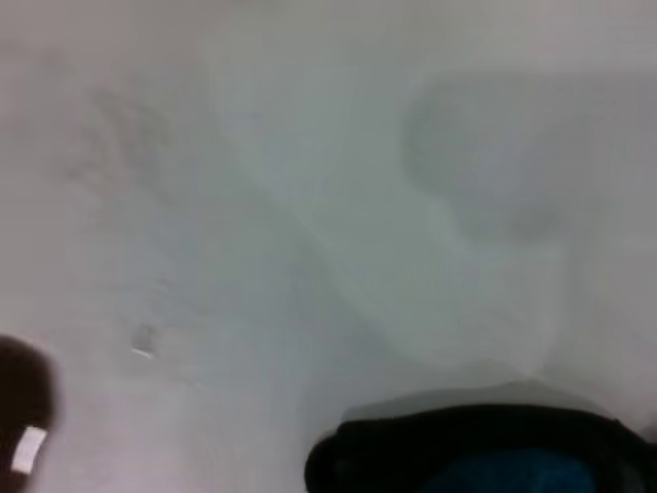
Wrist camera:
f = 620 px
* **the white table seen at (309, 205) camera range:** 0.203 m.
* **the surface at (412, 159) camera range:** 0.208 m.
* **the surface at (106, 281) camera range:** 0.195 m.
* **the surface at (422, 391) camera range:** 0.205 m.
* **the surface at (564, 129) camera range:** 0.215 m.
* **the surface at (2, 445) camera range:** 0.189 m.
